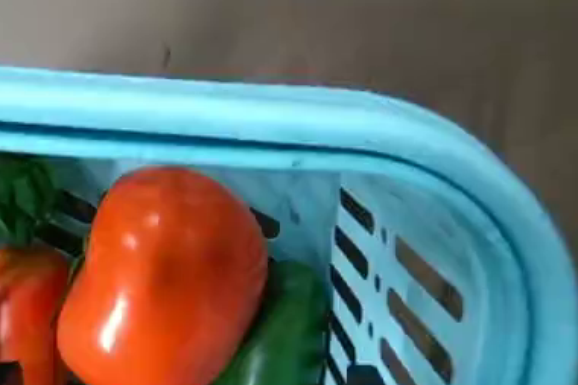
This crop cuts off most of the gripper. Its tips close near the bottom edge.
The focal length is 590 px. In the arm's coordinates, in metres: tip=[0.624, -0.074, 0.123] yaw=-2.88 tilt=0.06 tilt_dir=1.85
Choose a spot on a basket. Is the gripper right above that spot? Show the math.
Basket: at (443, 262)
Spot straight below the gripper: (195, 308)
Offset right in the image ≈ 0.063 m
Offset up in the image ≈ 0.032 m
Image right, in the arm's axes = (cos(yaw), sin(yaw)) = (cos(-2.88), sin(-2.88)) = (-0.966, -0.259)
Image up, in the arm's axes = (-sin(yaw), cos(yaw)) = (0.259, -0.966)
Move = offset right * image right + offset up * image up = 0.063 * (-0.966, -0.259) + 0.032 * (0.259, -0.966) = (-0.053, -0.047) m
New position = tip + move = (0.624, -0.074) + (-0.053, -0.047) = (0.571, -0.121) m
Distance to move = sqrt((-0.053)^2 + (-0.047)^2) = 0.071 m
Lined up (within 0.02 m)? 0.071 >= 0.02, so no
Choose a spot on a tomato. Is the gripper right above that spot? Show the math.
Tomato: at (166, 292)
Spot straight below the gripper: (195, 308)
Offset right in the image ≈ -0.010 m
Offset up in the image ≈ 0.007 m
Image right, in the arm's axes = (cos(yaw), sin(yaw)) = (cos(-2.88), sin(-2.88)) = (-0.966, -0.259)
Image up, in the arm's axes = (-sin(yaw), cos(yaw)) = (0.259, -0.966)
Move = offset right * image right + offset up * image up = -0.010 * (-0.966, -0.259) + 0.007 * (0.259, -0.966) = (0.011, -0.004) m
New position = tip + move = (0.624, -0.074) + (0.011, -0.004) = (0.635, -0.078) m
Distance to move = sqrt(0.011^2 + (-0.004)^2) = 0.012 m
Lined up (within 0.02 m)? 0.012 < 0.02, so yes
